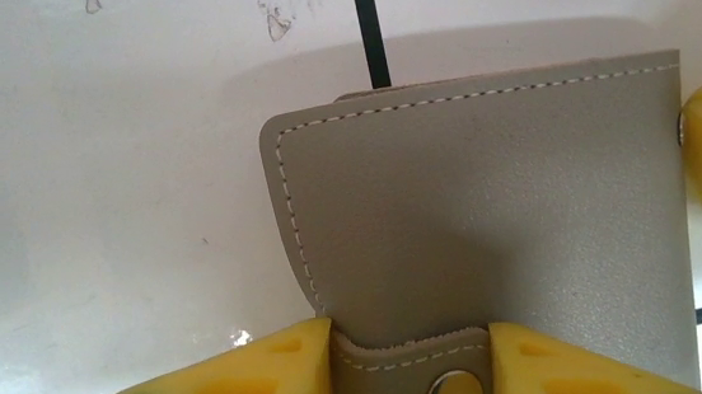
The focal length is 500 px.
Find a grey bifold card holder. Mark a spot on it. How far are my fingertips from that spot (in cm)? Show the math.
Where the fingertips would meet: at (412, 346), depth: about 9.4 cm
Grey bifold card holder: at (450, 207), depth: about 8.6 cm
Forward = object depth - fingertip depth = 8.6 - 9.4 = -0.8 cm
Right of the fingertips: about 0.7 cm
Down from the fingertips: about -2.6 cm
Distance = sqrt(forward^2 + right^2 + down^2) = sqrt((-0.8)^2 + 0.7^2 + (-2.6)^2) = 2.8 cm
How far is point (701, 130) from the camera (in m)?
0.094
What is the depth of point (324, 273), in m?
0.086
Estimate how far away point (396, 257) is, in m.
0.086
